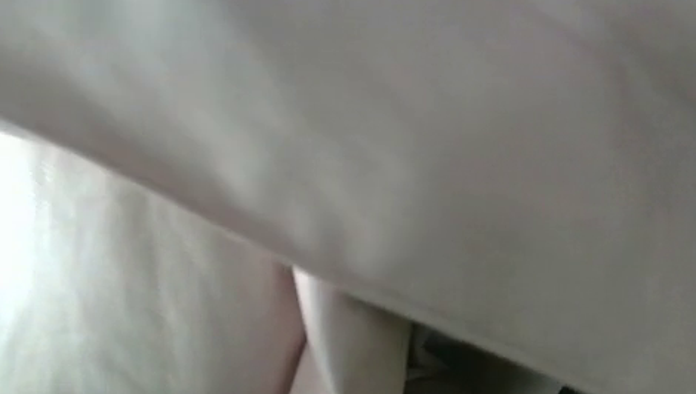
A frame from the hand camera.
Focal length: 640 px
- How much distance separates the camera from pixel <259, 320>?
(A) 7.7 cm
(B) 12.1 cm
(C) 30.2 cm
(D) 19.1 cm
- A
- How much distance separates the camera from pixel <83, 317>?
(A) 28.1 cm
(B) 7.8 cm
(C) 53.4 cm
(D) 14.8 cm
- B
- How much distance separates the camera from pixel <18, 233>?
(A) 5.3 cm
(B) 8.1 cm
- B
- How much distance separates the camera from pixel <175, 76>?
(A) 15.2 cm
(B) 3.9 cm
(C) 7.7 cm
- C
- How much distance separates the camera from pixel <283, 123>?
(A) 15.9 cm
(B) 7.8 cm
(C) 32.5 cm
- B
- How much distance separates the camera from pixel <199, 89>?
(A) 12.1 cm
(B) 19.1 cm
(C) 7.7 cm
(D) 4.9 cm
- C
